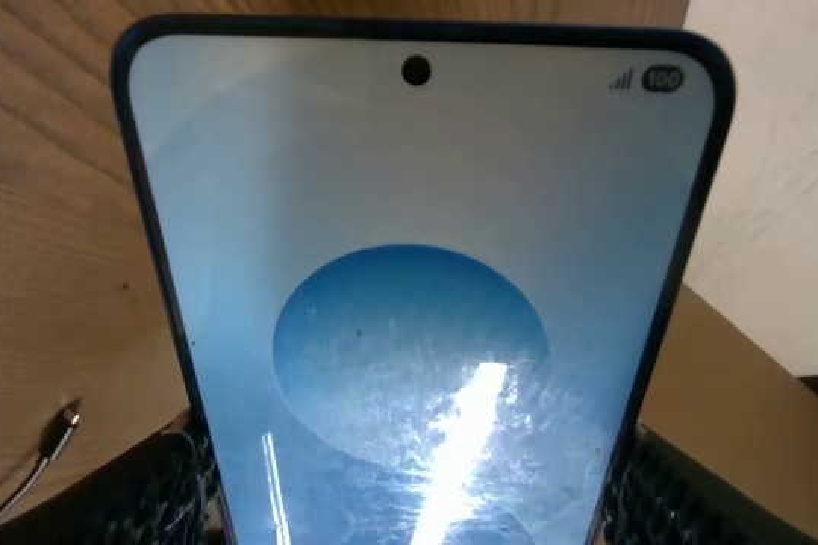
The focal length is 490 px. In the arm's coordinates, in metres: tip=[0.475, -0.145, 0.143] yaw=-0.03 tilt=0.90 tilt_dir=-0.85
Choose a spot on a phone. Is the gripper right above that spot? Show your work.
Phone: at (421, 183)
Going straight down, the gripper lands at: (412, 446)
Offset right in the picture ≈ 0.019 m
Offset up in the picture ≈ 0.048 m
Picture right, in the arm's axes = (cos(yaw), sin(yaw)) = (cos(-0.03), sin(-0.03)) = (1.000, -0.030)
Picture up, in the arm's axes = (-sin(yaw), cos(yaw)) = (0.030, 1.000)
Move = offset right × picture right + offset up × picture up = 0.019 × (1.000, -0.030) + 0.048 × (0.030, 1.000) = (0.020, 0.047) m
New position = tip + move = (0.475, -0.145) + (0.020, 0.047) = (0.495, -0.098) m
Length of the move = √(0.020² + 0.047²) = 0.051 m
Lined up (within 0.02 m)? 0.051 ≥ 0.02, so no
